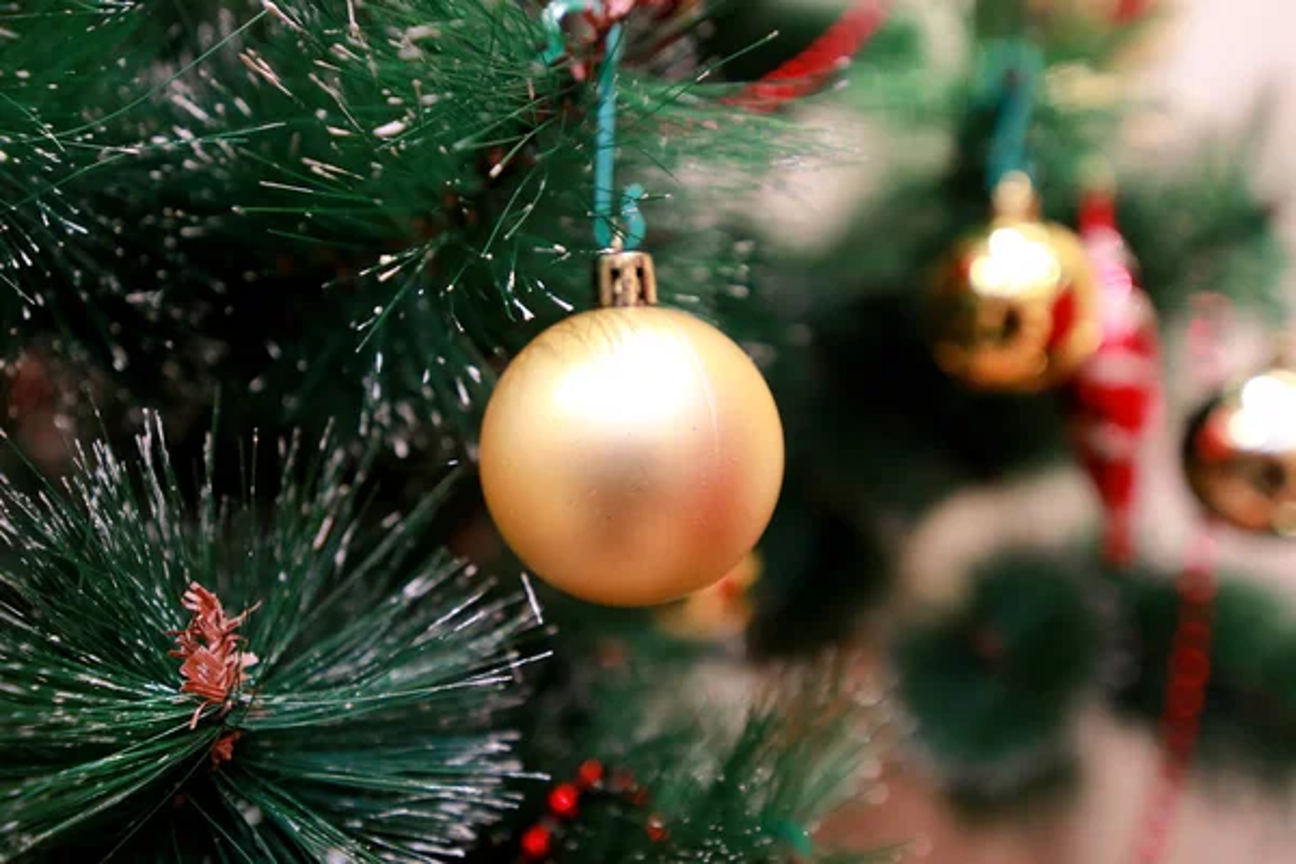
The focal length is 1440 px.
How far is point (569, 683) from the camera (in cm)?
39.0
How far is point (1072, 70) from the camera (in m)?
0.469
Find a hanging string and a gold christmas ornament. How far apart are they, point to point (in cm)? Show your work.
Hanging string: pixel (1011, 106), depth ~ 46.3 cm
Gold christmas ornament: pixel (631, 448), depth ~ 28.7 cm
Gap across the image ~ 16.2 cm
Depth gap = 46.3 - 28.7 = 17.6 cm
Straight-line distance = sqrt(gap across the image**2 + depth gap**2) = sqrt(16.2**2 + 17.6**2) = 23.9 cm
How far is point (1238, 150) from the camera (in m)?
0.497
